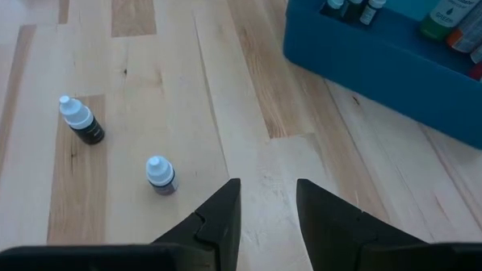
[request] Left or right of the claw is the small bottle located at (78, 117)?
A. left B. right
[reply] A
[request] How far does the arm still need to advance before the fingertips are even with the small bottle located at (78, 117)?
A. 4.8 inches B. 2.3 inches C. 3.3 inches
[reply] C
